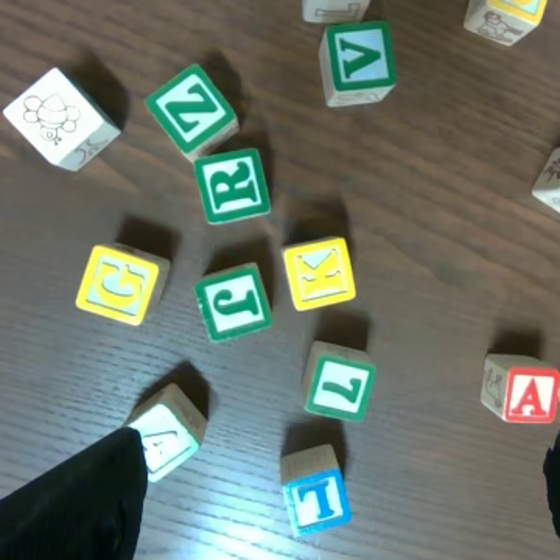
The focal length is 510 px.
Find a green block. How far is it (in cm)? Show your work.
Location: (231, 171)
Edges: (225, 154), (240, 219)
Size in the image = sqrt((240 - 225)^2 + (219 - 154)^2) = 67 px
Real size ≈ 3.0 cm
Depth = focal length * real size / size in the image = 510 * 3.0 / 67 = 22.8 cm
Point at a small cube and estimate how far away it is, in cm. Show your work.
Location: (316, 500)
Edges: (303, 451), (324, 529)
Size in the image = sqrt((324 - 303)^2 + (529 - 451)^2) = 81 px
Real size ≈ 3.9 cm
Depth = focal length * real size / size in the image = 510 * 3.9 / 81 = 24.6 cm
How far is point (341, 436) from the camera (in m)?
0.280
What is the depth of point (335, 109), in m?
0.261
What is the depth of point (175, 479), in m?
0.269
